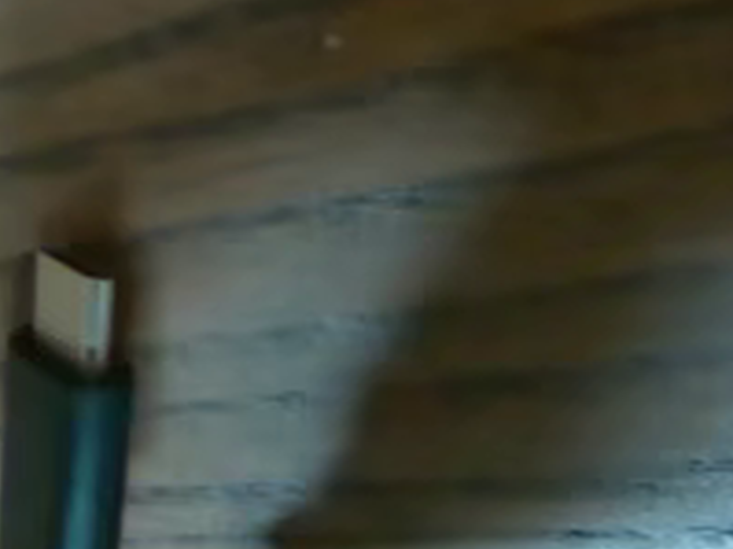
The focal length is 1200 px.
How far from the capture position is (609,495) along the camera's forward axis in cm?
9.3

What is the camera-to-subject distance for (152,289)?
0.09 meters

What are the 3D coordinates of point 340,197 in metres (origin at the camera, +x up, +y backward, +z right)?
(0.005, -0.084, -0.002)

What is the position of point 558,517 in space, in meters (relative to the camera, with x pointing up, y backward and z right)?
(-0.018, -0.095, 0.014)

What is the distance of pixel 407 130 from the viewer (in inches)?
3.18

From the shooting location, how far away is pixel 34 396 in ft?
0.30

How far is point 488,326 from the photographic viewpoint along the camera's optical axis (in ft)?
0.29

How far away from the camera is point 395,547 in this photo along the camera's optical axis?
0.10 metres

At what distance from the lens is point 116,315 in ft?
0.30

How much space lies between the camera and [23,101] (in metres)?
0.08

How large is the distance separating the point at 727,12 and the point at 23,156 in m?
0.05

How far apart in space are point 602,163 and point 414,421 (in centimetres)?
2.4

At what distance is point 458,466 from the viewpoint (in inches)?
3.69

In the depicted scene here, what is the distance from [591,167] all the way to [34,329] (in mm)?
42

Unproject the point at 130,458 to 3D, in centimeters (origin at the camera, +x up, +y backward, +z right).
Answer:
(-1.5, -9.8, -2.0)
